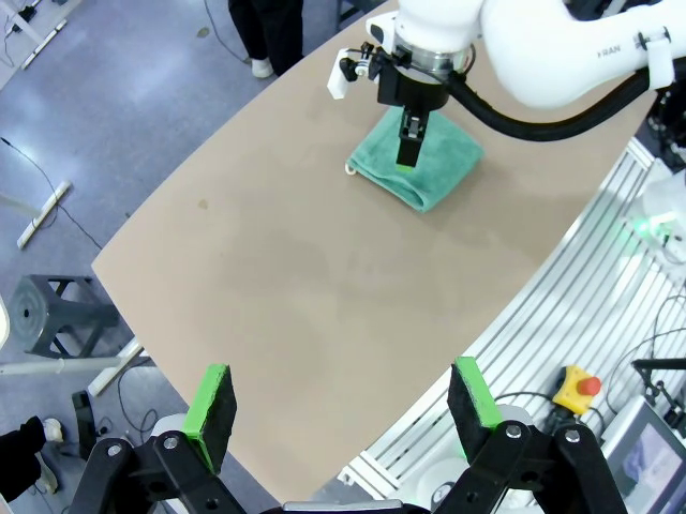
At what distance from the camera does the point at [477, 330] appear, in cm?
59.5 centimetres.
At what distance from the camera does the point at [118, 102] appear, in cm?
180.5 centimetres.
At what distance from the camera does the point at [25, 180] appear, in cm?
178.7 centimetres.
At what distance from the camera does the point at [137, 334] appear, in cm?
63.7 centimetres.
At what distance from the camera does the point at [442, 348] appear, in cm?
59.5 centimetres.
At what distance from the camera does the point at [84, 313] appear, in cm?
137.3 centimetres.
